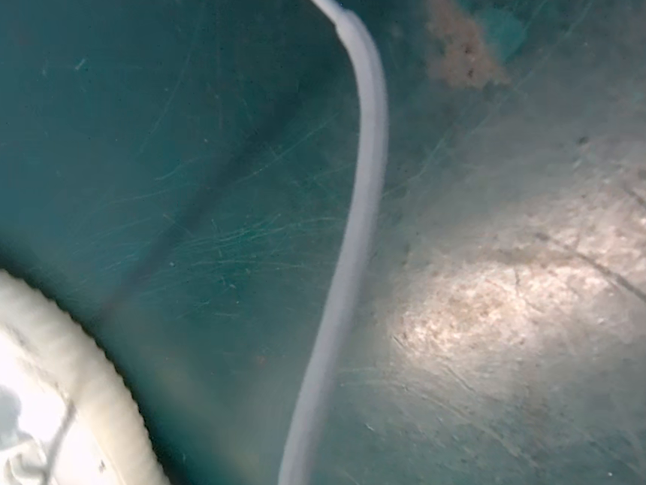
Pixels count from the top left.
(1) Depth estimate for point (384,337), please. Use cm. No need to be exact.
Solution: ~18 centimeters
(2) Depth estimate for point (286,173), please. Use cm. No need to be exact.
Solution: ~16 centimeters
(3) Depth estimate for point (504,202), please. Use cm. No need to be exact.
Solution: ~14 centimeters
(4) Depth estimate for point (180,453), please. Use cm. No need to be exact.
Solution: ~28 centimeters
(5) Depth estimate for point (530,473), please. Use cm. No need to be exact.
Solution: ~19 centimeters
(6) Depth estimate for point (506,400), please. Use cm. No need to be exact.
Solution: ~17 centimeters
